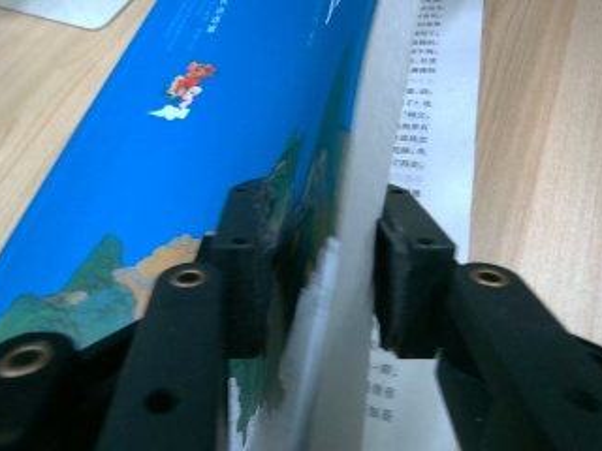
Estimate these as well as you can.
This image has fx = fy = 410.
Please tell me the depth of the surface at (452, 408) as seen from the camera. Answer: 0.077 m.
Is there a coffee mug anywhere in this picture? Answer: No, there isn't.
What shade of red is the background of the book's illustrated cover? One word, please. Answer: Blue.
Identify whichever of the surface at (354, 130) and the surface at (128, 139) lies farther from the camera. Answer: The surface at (128, 139).
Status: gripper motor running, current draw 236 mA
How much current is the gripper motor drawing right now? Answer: The gripper motor is drawing 236 mA.
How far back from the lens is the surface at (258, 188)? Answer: 0.105 m.
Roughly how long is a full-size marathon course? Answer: About 42 kilometres
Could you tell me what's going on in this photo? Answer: Two black gripper fingers are around part of an open book with an illustrated cover and printed pages, on a light wood-look surface.
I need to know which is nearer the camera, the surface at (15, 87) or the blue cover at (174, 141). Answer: The blue cover at (174, 141).
